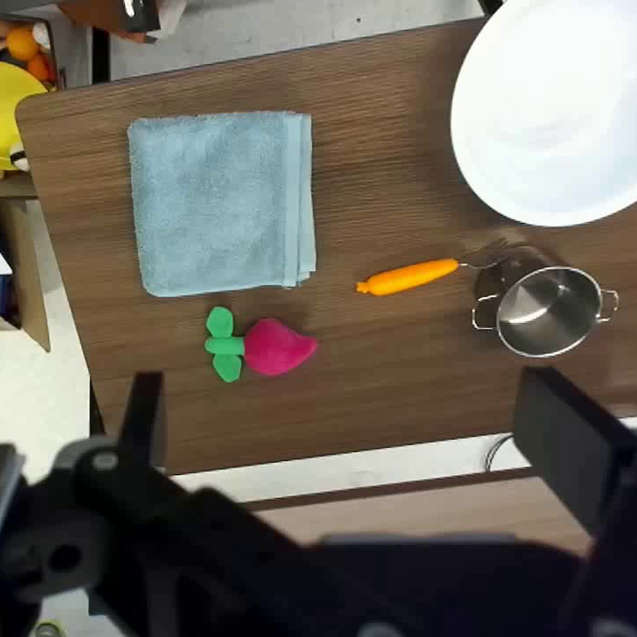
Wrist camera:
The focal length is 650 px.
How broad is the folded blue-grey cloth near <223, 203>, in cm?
around 17.0 centimetres
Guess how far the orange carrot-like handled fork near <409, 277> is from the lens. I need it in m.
around 0.647 metres
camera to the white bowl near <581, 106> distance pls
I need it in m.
around 0.585 metres
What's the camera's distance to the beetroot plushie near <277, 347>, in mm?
around 658 millimetres
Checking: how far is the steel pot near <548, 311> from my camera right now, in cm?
around 64.2 centimetres
